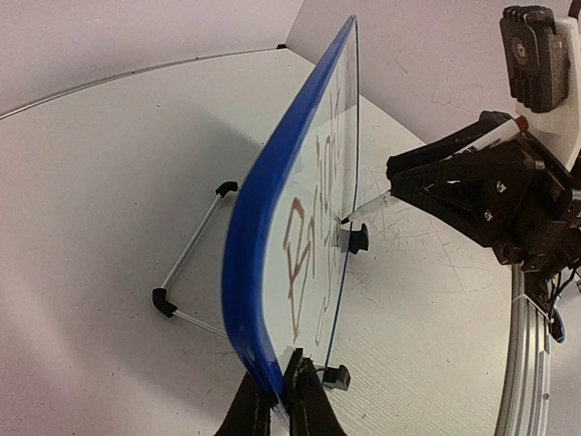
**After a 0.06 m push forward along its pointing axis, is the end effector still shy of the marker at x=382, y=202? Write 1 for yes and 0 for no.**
1

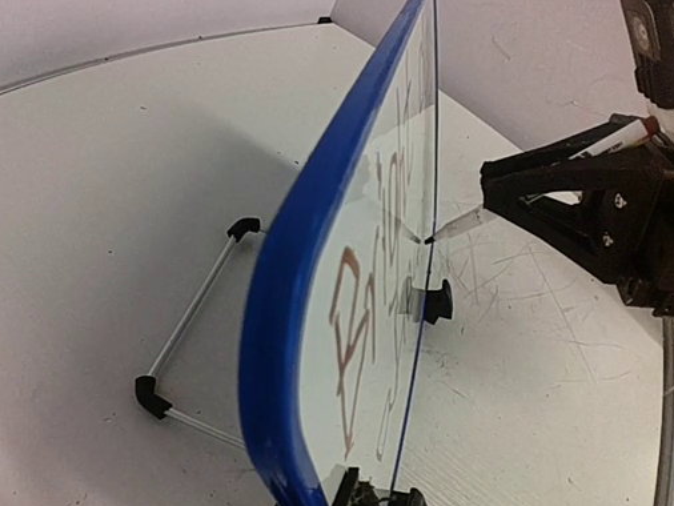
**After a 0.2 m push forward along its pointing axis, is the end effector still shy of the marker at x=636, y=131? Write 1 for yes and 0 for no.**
0

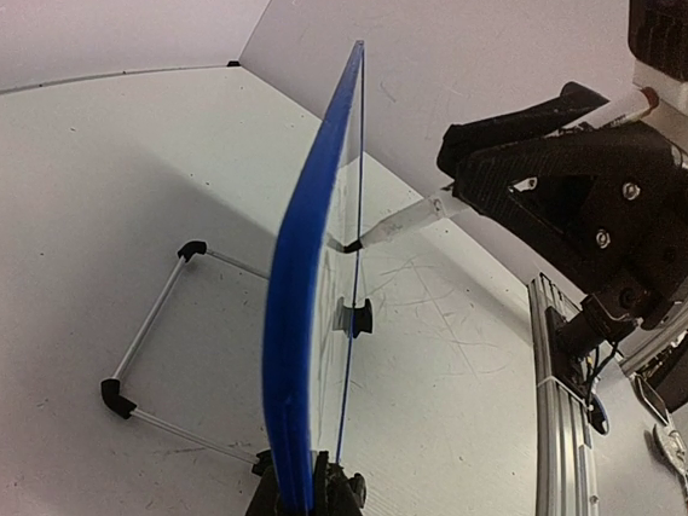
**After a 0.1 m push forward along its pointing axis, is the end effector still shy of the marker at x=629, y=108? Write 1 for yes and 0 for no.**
0

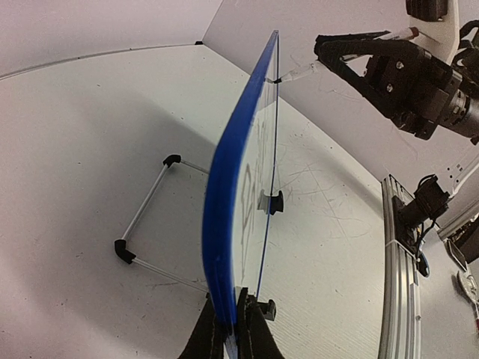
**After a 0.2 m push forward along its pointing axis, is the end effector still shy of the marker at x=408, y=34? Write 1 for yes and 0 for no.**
0

